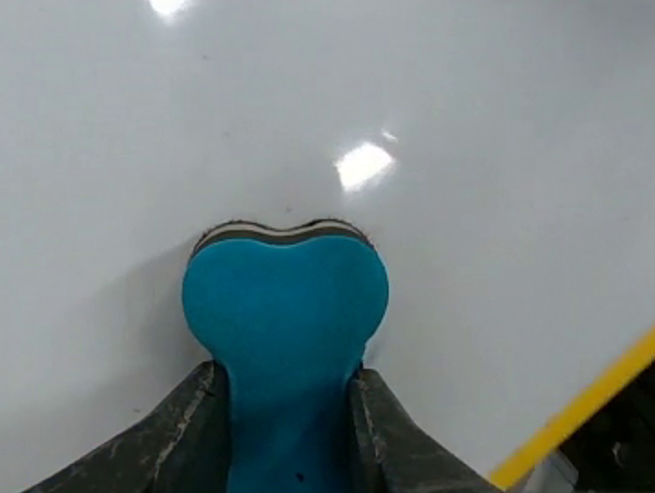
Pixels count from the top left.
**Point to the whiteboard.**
column 22, row 132

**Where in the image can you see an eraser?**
column 289, row 298

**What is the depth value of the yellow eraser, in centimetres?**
This photo doesn't show any yellow eraser.

